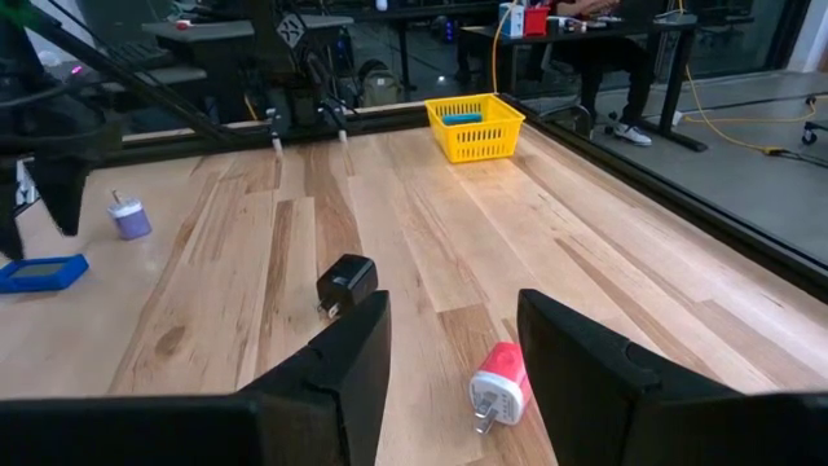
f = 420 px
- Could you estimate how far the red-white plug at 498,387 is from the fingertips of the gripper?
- 13.1 centimetres
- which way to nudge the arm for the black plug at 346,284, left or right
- left
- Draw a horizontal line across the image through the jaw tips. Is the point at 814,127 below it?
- no
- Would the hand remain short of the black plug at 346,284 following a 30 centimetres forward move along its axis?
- no
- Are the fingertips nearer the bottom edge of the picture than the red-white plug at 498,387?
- no
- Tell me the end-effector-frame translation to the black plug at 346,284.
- 6.6 centimetres to the left, 8.7 centimetres down, 18.1 centimetres forward
